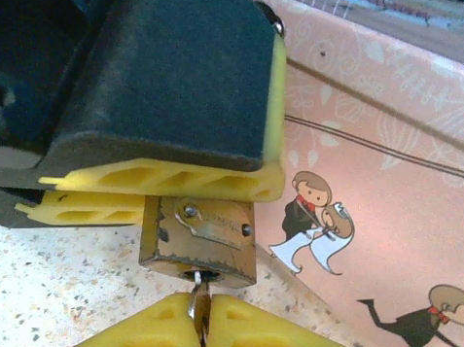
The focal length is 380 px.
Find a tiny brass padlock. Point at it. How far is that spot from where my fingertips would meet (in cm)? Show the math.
Where the fingertips would meet: at (205, 317), depth: about 9.3 cm
Tiny brass padlock: at (191, 235), depth: about 8.3 cm
Ahead = object depth - fingertip depth = 8.3 - 9.3 = -1.0 cm
Right of the fingertips: about -0.3 cm
Down from the fingertips: about -2.2 cm
Straight-line distance = sqrt(ahead^2 + right^2 + down^2) = sqrt((-1.0)^2 + (-0.3)^2 + (-2.2)^2) = 2.4 cm
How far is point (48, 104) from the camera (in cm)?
5.4
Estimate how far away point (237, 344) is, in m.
0.071
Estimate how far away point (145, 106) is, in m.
0.055
